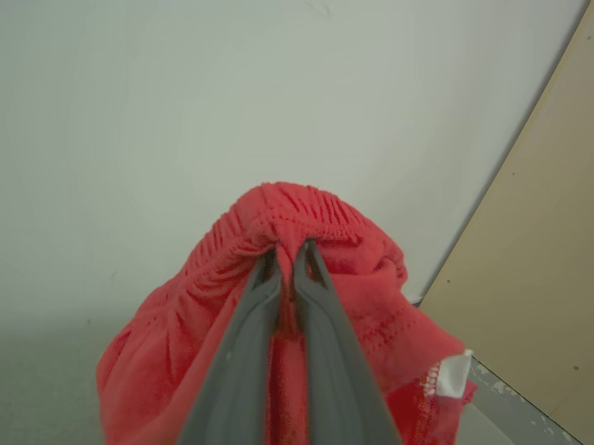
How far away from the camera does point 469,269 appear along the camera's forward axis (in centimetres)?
124.2

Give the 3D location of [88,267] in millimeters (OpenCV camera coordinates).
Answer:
(-330, 72, 454)

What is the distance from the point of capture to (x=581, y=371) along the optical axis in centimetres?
96.7

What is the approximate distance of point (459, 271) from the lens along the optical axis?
4.168 feet

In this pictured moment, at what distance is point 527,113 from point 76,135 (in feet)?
4.930

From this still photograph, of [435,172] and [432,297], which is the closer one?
[435,172]

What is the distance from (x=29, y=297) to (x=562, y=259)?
4.689 ft

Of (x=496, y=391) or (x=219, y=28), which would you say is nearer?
(x=219, y=28)

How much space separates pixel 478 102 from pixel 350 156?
1.802ft

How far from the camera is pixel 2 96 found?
1.049ft

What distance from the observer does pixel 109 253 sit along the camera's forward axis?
0.467 m

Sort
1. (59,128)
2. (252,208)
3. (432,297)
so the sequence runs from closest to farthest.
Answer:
(252,208) < (59,128) < (432,297)

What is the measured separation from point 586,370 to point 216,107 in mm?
1358

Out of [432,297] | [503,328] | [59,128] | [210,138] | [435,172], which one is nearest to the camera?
[59,128]

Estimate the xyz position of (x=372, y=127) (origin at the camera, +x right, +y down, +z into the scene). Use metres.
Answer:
(0.178, -0.225, 0.721)

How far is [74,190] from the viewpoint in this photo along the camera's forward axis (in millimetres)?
402

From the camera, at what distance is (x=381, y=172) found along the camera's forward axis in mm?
812

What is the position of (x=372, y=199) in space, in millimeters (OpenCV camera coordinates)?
(208, -64, 843)

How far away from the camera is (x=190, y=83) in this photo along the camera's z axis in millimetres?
443

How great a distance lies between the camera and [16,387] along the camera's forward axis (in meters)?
0.280

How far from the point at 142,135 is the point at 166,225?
0.152m

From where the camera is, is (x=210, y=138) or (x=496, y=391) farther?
(x=496, y=391)

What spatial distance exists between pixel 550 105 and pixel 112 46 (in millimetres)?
1301
